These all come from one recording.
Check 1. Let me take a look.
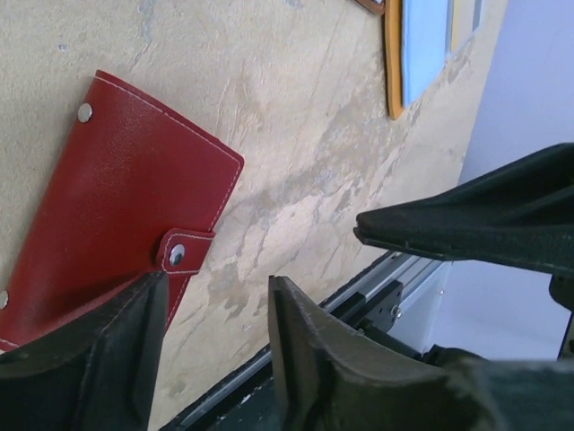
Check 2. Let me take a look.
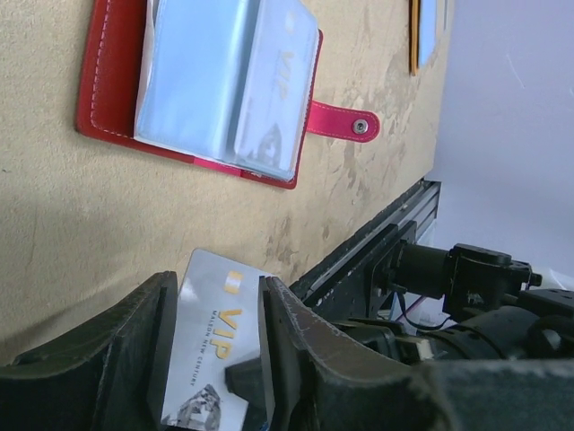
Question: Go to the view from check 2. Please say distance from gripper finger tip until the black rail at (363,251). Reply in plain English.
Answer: Distance from the fingertips to the black rail at (363,251): 32.8 cm.

